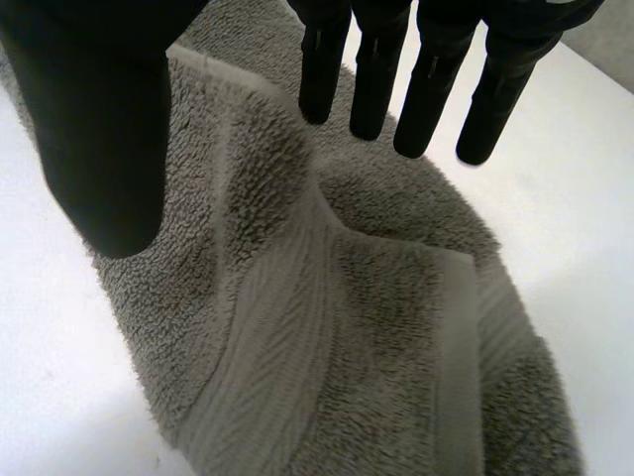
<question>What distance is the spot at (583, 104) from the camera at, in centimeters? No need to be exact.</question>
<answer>about 44 cm</answer>
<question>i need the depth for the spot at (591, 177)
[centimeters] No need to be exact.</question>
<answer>about 37 cm</answer>
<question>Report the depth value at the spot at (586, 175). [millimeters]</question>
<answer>about 370 mm</answer>
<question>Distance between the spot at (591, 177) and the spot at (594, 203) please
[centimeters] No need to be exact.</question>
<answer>about 3 cm</answer>
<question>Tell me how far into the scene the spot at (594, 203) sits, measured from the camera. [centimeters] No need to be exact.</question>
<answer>about 35 cm</answer>
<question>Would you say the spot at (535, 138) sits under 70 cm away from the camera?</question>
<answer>yes</answer>
